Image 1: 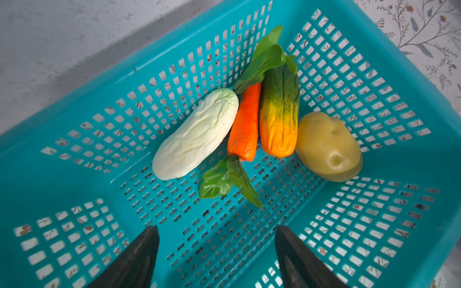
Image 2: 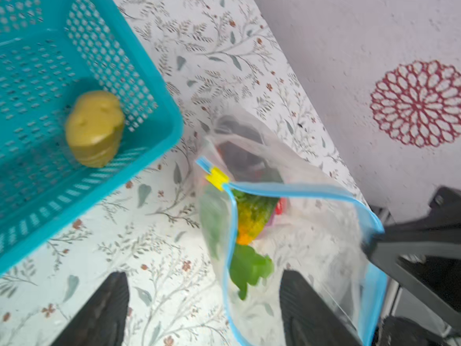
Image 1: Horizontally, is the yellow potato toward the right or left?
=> Right
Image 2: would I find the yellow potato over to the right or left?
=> Left
